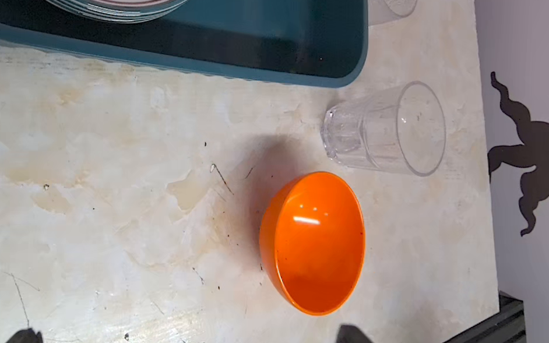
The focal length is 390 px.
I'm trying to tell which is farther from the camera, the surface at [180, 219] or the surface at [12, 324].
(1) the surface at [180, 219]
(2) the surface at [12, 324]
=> (1) the surface at [180, 219]
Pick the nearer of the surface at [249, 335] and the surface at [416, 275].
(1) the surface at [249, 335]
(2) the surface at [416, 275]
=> (1) the surface at [249, 335]
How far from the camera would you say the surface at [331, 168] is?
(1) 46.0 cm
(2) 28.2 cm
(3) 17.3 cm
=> (1) 46.0 cm
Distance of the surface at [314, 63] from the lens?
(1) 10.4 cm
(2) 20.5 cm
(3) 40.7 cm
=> (3) 40.7 cm
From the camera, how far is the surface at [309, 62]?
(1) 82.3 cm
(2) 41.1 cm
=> (2) 41.1 cm
